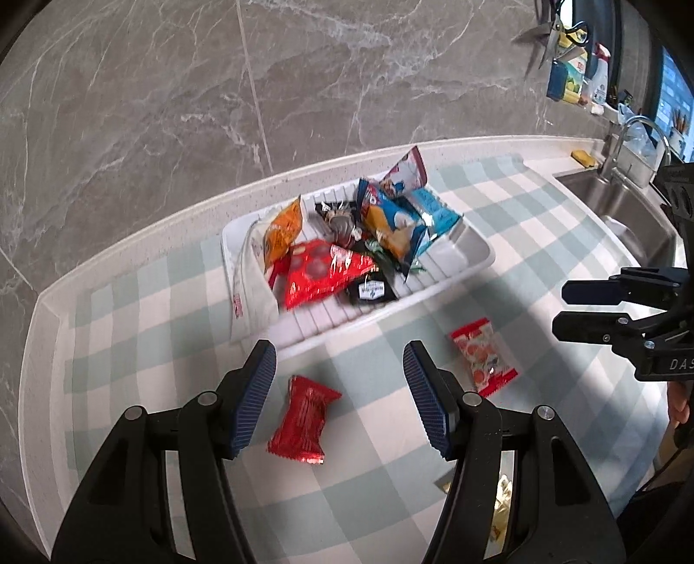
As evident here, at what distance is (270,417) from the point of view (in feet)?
0.67

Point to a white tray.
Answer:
(473, 260)

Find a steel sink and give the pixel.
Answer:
[620,208]

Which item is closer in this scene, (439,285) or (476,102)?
(439,285)

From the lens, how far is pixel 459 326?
0.25 meters

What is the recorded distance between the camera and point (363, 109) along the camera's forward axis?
301mm

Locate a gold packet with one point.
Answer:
[499,510]

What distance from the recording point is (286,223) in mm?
289

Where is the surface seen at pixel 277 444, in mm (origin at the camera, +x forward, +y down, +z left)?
(176, 125, 48)

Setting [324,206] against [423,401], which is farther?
[324,206]

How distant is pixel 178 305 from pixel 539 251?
0.47m

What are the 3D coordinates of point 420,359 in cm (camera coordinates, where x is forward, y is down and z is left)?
(10.0, 3.1, -3.2)

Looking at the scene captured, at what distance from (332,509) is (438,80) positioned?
51.0cm

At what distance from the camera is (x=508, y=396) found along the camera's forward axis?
0.650 ft

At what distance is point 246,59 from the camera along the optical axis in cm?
20.0

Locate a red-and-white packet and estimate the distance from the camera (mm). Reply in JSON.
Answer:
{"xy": [482, 360], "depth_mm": 209}

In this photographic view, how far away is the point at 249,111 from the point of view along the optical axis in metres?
0.25

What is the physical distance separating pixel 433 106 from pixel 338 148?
0.540 feet

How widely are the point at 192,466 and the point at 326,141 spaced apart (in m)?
0.35

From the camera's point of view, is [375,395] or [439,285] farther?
[439,285]

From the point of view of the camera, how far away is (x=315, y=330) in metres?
0.26

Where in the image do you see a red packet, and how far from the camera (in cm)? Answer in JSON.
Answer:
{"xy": [304, 419], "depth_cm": 18.8}
